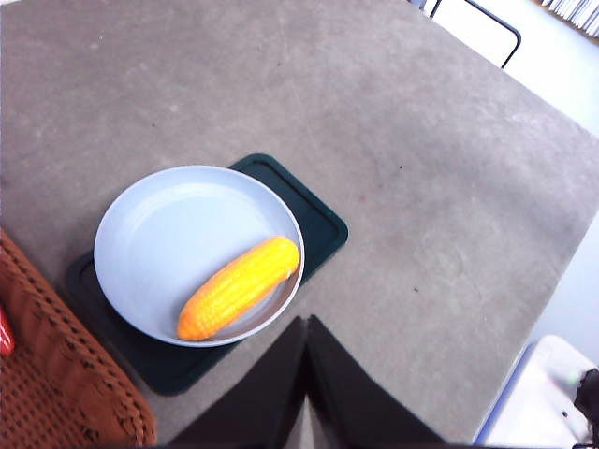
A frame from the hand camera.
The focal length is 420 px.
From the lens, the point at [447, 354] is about 18.2 in away.
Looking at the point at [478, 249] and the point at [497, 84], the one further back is the point at [497, 84].
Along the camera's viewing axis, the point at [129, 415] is 11.9 in out.
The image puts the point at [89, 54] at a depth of 22.8 in.
